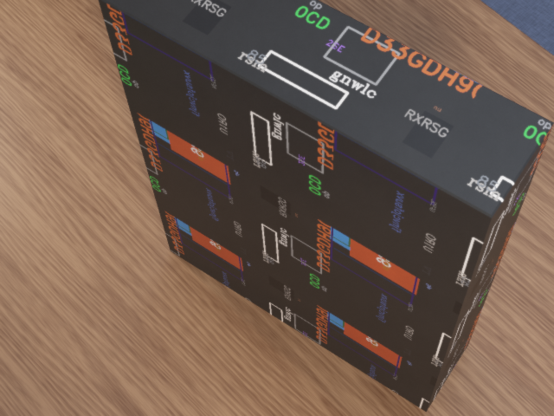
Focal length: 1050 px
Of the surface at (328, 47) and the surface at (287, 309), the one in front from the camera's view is the surface at (328, 47).
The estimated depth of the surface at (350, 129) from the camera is 43.6 cm.
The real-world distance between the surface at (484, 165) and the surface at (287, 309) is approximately 26.0 cm.
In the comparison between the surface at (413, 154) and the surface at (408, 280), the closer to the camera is the surface at (413, 154).
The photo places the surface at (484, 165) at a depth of 42.6 cm.
